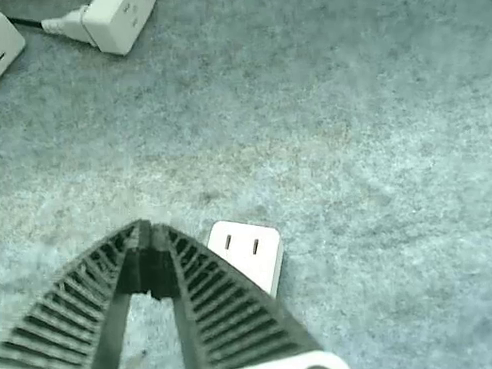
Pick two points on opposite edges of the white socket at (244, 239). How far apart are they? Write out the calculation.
True size ≈ 3.4 cm
Endpoints: (220, 221), (280, 267)
Size in the image = √((280 − 220)² + (267 − 221)²) = 76 px
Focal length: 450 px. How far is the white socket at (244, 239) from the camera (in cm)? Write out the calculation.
Depth = focal length × true size ÷ size in the image = 450 × 3.4 ÷ 76 = 20.1 cm
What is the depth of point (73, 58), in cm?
30.5
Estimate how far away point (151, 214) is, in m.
0.239
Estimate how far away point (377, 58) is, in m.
0.255
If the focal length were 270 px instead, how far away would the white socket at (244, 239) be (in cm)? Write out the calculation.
Depth = focal length × true size ÷ size in the image = 270 × 3.4 ÷ 76 = 12.1 cm
